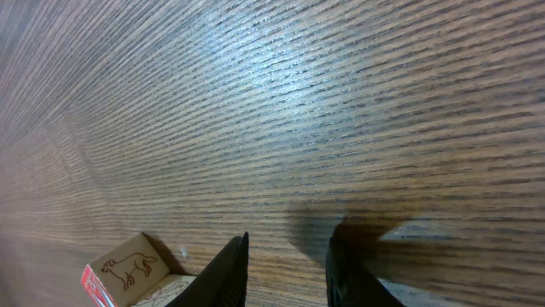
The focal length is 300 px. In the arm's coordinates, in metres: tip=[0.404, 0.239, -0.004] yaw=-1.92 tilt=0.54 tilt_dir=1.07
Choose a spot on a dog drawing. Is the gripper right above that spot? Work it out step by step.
Dog drawing: pixel (122, 267)
Spot straight below the gripper: (300, 236)
Offset right in the picture ≈ -0.093 m
Offset up in the picture ≈ -0.046 m
Picture right, in the arm's axes = (cos(yaw), sin(yaw)) = (cos(-1.92), sin(-1.92)) = (-0.342, -0.940)
Picture up, in the arm's axes = (-sin(yaw), cos(yaw)) = (0.940, -0.342)
Move = offset right · picture right + offset up · picture up = -0.093 · (-0.342, -0.940) + (-0.046) · (0.940, -0.342) = (-0.011, 0.103) m
Target = tip + move = (0.404, 0.239) + (-0.011, 0.103) = (0.393, 0.342) m
Length of the move = √((-0.011)² + 0.103²) = 0.104 m
Lined up (within 0.02 m)? 0.104 ≥ 0.02, so no
